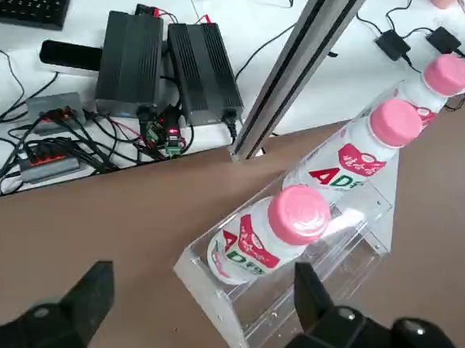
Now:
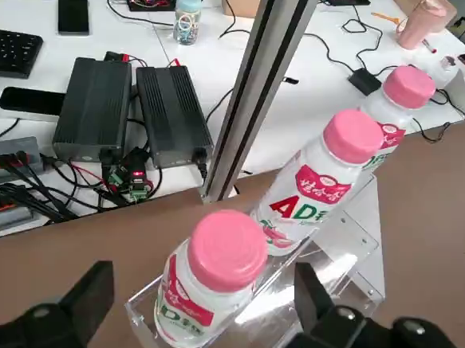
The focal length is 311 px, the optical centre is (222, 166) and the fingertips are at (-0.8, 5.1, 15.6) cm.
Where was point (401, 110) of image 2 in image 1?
[437, 96]
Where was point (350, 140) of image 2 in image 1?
[394, 127]
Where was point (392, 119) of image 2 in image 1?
[427, 103]
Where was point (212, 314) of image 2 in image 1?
[279, 260]
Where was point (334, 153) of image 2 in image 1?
[378, 137]
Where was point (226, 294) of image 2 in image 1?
[296, 246]
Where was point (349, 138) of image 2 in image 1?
[393, 125]
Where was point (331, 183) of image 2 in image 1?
[370, 160]
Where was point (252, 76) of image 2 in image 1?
[297, 56]
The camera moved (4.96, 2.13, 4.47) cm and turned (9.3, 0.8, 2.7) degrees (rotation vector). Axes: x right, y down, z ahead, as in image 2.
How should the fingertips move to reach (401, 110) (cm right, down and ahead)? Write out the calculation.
Same point in image 1: (437, 96)
Lens distortion: small
With the camera's turn undone = (437, 96) rotated by (-9.3, -0.8, -2.7) degrees = (423, 138)
Disparity in y = 138 − 110 = 28 px
Pixels from centre = 138 − 166 = -28 px
Depth = (focal length × move down − pixels from centre × move ahead) / disparity = (311 × 2.13 − (-28) × 4.47) / 28 = (662.43 − (-125.16)) / 28 = 787.59 / 28 = 28.1 cm
Right of the camera ≈ 16.4 cm
Down from the camera ≈ -5.2 cm
From the fingertips = (right, down, depth) − fingertips = (16.4, -5.2, 28.1) − (-0.8, 5.1, 15.6) = (17.2, -10.3, 12.5) cm
Between the fingers? no
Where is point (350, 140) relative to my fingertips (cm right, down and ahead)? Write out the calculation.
Same point in image 1: (394, 127)
Lens distortion: small
With the camera's turn undone = (394, 127) rotated by (-9.3, -0.8, -2.7) degrees = (386, 170)
Disparity in x = 386 − 350 = 36 px
Pixels from centre = 386 − 222 = 164 px
Depth = (focal length × move right − pixels from centre × move ahead) / disparity = (311 × 4.96 − 164 × 4.47) / 36 = (1542.56 − 733.08) / 36 = 809.48 / 36 = 22.5 cm
Right of the camera = (x − centre x) × depth / focal length = (350 − 222) × 22.5 / 311 = 9.3 cm
Down from the camera = (y − centre y) × depth / focal length = (140 − 166) × 22.5 / 311 = -1.9 cm
From the fingertips = (right, down, depth) − fingertips = (9.3, -1.9, 22.5) − (-0.8, 5.1, 15.6) = (10.1, -7.0, 6.9) cm
Between the fingers? no
